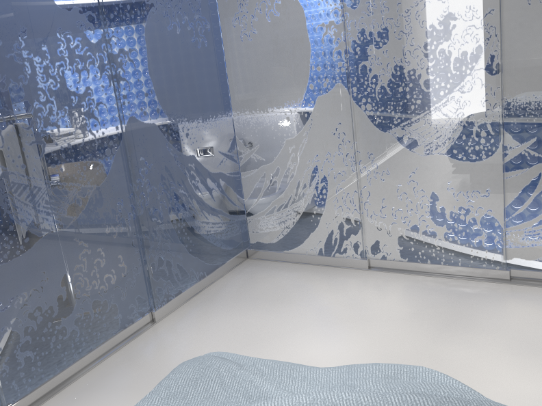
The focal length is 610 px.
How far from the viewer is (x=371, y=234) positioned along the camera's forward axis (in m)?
3.93

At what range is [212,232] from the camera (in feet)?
13.3

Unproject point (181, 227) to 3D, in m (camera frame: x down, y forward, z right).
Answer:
(0.15, 3.76, -0.56)

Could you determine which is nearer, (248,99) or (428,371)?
(428,371)

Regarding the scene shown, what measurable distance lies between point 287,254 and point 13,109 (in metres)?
2.16

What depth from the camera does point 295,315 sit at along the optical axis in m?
3.48

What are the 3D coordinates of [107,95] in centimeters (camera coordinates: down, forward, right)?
(-58, 322, -87)

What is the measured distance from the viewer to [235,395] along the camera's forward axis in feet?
6.25

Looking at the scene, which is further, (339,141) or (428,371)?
(339,141)

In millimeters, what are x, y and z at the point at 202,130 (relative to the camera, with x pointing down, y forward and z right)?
(-473, 3921, -447)

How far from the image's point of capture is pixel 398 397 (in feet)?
5.40

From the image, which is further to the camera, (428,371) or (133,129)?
(133,129)

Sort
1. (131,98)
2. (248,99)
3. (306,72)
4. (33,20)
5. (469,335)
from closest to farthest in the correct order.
1. (33,20)
2. (469,335)
3. (131,98)
4. (306,72)
5. (248,99)

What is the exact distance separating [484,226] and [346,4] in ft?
5.00

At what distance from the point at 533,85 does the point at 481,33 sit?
389 mm

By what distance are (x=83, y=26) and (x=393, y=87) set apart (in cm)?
177

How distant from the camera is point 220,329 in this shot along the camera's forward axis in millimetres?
3415

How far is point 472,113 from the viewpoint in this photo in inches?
134

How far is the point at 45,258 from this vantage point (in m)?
2.90

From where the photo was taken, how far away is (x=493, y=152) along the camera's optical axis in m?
3.41

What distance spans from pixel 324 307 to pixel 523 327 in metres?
1.06

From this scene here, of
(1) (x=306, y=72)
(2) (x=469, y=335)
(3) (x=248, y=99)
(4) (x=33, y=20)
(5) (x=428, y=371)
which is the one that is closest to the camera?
(5) (x=428, y=371)

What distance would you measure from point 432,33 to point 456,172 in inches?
31.6
